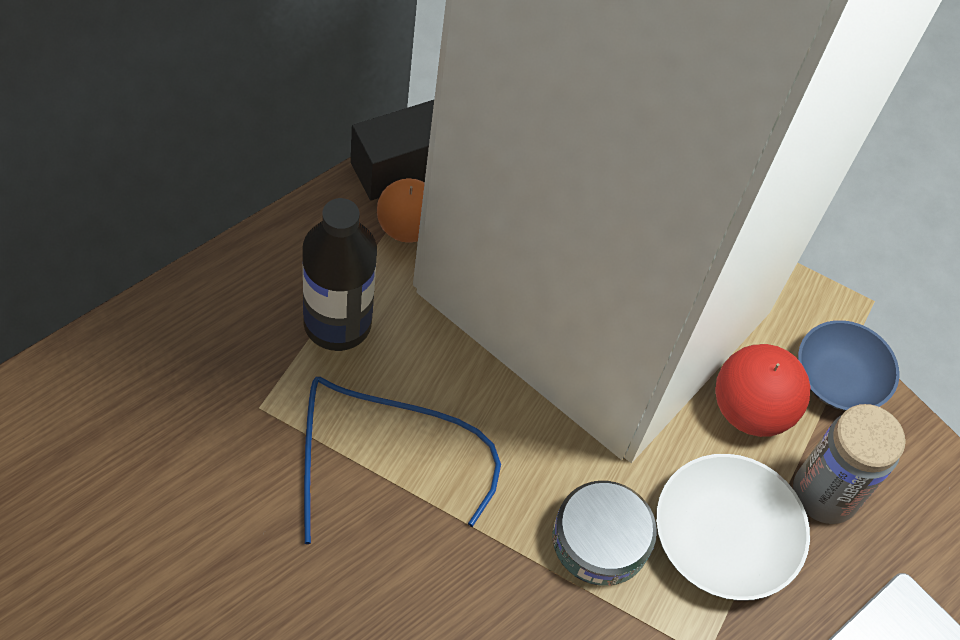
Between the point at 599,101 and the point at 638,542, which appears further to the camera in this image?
the point at 638,542

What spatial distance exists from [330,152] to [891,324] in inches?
39.12

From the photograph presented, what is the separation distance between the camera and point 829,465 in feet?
3.869

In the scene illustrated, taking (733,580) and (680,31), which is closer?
(680,31)

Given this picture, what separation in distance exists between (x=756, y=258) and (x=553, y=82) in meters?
0.222

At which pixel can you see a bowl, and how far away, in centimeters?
[848,365], 133.1 centimeters

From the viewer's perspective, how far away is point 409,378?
1281 millimetres

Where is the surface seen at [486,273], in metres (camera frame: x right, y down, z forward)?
(0.006, -0.040, 1.210)

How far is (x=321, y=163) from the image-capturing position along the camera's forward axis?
1.834 m

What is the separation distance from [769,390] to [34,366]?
0.645 metres

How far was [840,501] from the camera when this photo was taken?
47.47 inches

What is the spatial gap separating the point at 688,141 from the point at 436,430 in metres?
0.442

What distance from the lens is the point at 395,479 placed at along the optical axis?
1230mm

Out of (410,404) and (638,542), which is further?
(410,404)

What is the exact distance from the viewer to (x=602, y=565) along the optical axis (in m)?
1.173

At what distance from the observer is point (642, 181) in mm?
972

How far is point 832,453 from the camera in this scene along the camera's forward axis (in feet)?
3.837

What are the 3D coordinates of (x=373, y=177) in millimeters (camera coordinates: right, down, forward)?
(-101, -135, 1341)
